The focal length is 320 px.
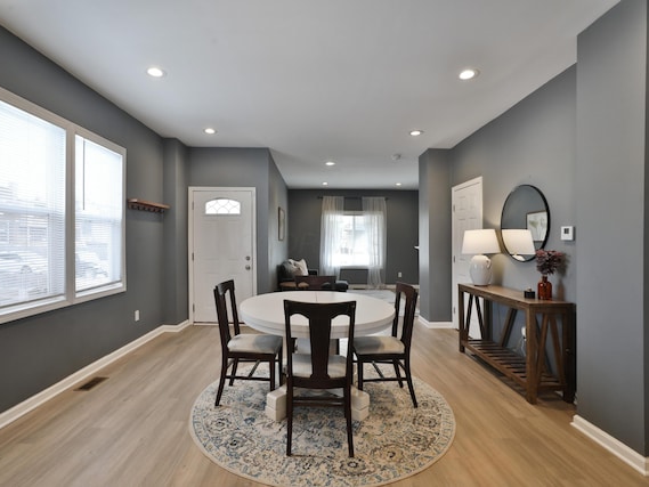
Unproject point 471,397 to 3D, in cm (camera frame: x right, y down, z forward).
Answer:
(116, 123, 258)

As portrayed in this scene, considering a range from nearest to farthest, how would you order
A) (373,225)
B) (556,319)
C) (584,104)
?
1. (584,104)
2. (556,319)
3. (373,225)

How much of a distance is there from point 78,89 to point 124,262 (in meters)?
1.71

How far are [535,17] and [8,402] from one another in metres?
4.20

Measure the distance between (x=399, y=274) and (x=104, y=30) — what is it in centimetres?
772

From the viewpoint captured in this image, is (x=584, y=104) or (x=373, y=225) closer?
(x=584, y=104)

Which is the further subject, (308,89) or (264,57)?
(308,89)

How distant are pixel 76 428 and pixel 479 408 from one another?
2.80 meters

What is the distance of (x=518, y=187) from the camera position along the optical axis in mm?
3235

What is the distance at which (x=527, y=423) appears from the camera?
7.27 ft

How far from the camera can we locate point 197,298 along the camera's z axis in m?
4.54

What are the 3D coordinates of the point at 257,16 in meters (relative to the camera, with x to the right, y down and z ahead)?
(-0.42, -1.39, 1.92)

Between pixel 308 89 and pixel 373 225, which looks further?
pixel 373 225

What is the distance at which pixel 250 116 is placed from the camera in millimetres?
3436

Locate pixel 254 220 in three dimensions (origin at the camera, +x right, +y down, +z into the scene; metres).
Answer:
(-1.03, -0.33, 4.59)

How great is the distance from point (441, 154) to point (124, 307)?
4.60 m

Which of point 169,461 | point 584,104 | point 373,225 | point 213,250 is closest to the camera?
point 169,461

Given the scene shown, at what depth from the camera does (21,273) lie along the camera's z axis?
7.02 feet

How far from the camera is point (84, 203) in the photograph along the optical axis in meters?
2.80

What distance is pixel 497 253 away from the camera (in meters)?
3.61

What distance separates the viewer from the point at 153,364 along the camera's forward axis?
10.1 feet

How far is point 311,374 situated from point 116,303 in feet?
8.29

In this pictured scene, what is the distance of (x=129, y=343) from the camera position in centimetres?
344
